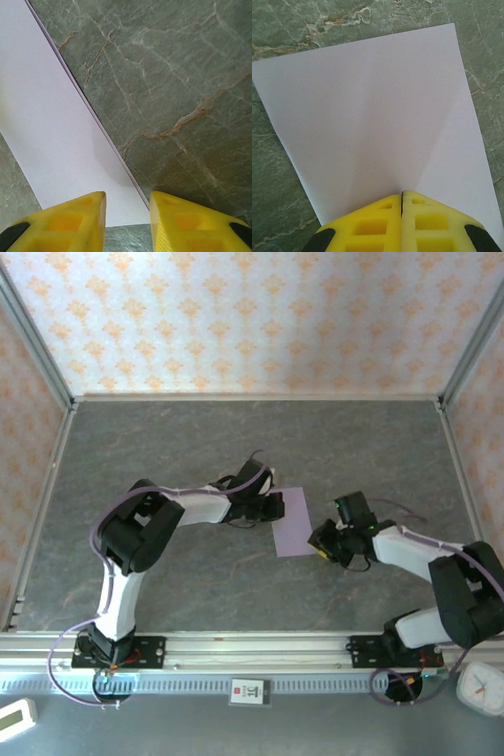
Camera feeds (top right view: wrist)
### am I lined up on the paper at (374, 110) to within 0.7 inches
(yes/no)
No.

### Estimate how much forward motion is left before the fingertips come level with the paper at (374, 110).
About 1.0 centimeters along the axis.

